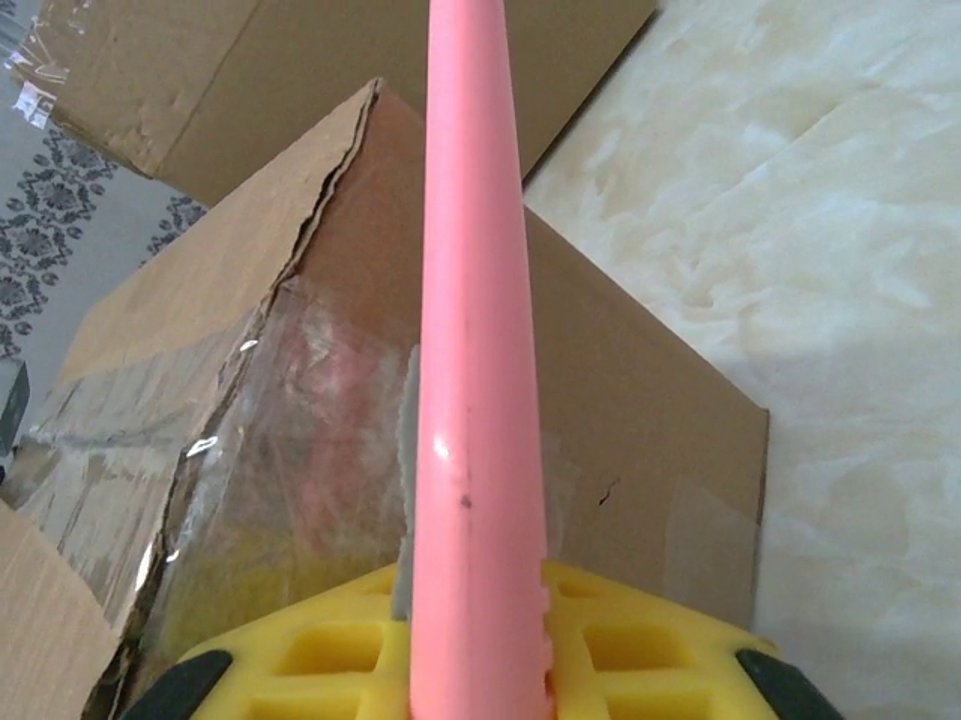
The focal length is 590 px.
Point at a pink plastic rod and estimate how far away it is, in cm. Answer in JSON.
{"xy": [478, 641], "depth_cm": 5.1}
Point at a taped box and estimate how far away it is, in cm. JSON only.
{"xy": [204, 479], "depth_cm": 8.4}
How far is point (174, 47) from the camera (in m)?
0.258
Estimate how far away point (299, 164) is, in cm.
10.7
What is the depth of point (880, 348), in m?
0.179
